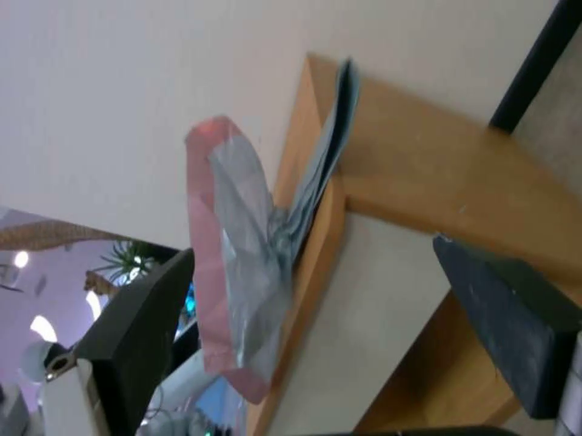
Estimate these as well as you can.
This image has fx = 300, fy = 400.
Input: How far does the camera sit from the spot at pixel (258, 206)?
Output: I'd say 32.3cm.
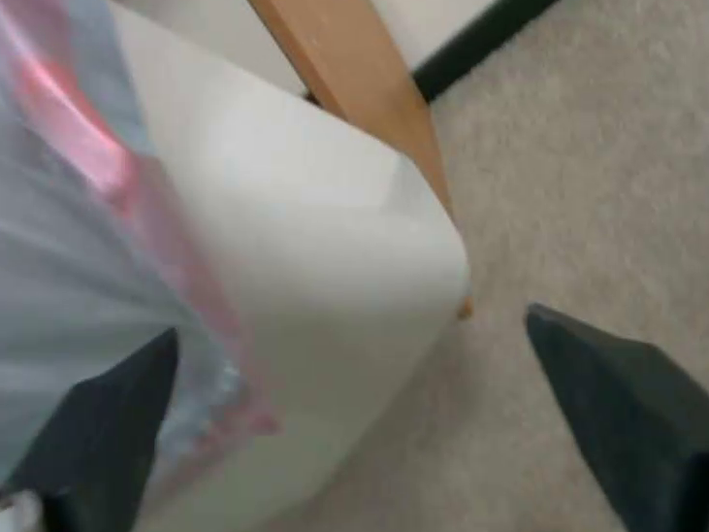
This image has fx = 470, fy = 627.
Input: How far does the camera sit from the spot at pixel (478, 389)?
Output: I'd say 51.5cm.
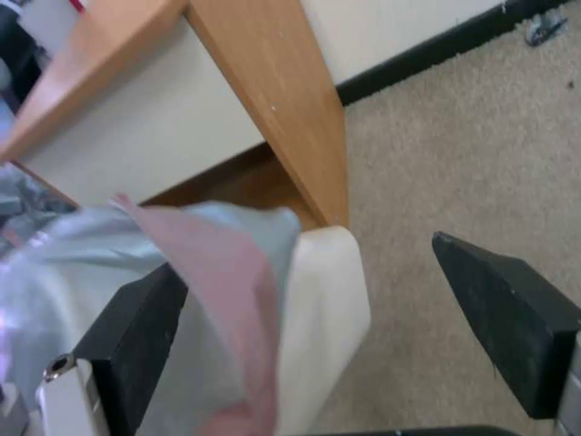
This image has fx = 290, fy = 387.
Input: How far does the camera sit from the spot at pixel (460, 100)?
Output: I'd say 60.1cm.
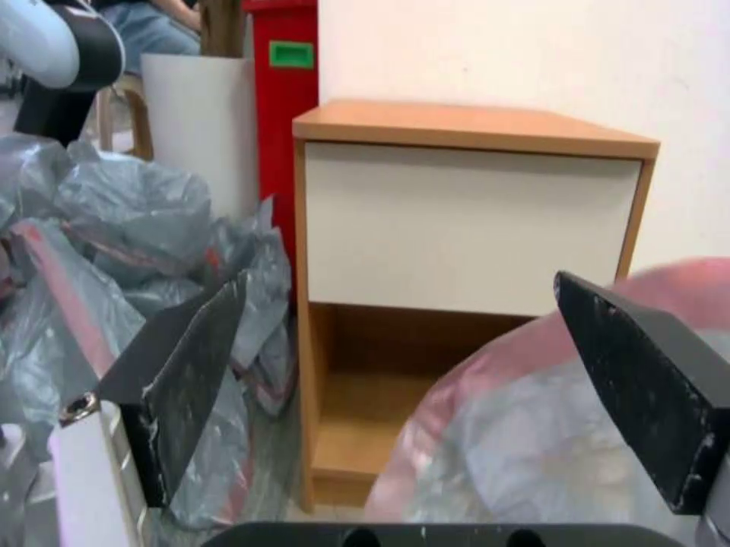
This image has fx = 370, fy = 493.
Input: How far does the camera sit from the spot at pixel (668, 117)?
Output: I'd say 68.3cm.
